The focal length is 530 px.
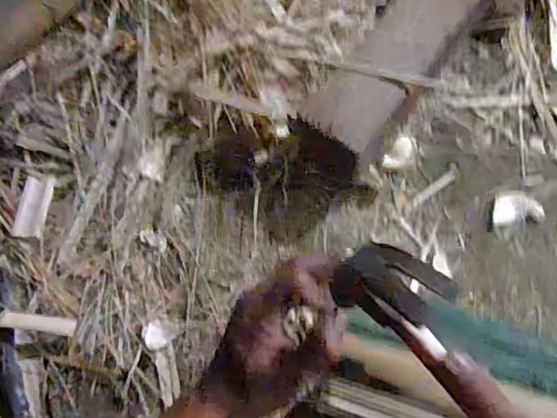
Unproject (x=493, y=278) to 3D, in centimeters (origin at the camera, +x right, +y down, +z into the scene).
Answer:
(32.0, 10.3, 78.3)

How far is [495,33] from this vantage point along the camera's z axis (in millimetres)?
977

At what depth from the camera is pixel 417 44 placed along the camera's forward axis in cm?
84.1

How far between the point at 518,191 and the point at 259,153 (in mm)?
424

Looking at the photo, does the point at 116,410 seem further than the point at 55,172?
No

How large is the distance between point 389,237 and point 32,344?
541 mm

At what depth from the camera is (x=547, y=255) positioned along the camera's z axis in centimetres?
81.0

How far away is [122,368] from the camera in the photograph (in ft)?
2.43

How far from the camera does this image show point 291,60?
0.84 m

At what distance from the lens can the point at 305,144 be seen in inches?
32.93

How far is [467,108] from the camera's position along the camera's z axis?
91.8 cm

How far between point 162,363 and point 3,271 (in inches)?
11.79

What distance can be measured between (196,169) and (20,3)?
52.9 cm

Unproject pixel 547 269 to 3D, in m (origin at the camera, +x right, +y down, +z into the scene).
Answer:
(0.407, 0.092, 0.798)

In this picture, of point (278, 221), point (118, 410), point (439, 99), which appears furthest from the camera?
point (439, 99)

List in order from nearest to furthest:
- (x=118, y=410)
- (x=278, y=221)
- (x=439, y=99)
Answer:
(x=118, y=410) → (x=278, y=221) → (x=439, y=99)

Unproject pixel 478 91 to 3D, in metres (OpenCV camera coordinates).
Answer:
(0.357, -0.209, 0.938)

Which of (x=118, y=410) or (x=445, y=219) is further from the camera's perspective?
(x=445, y=219)

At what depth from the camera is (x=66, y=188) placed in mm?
866

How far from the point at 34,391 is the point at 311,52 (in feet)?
2.07

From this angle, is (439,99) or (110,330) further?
(439,99)

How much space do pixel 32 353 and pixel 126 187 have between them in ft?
0.91

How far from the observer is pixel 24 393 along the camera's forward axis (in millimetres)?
724
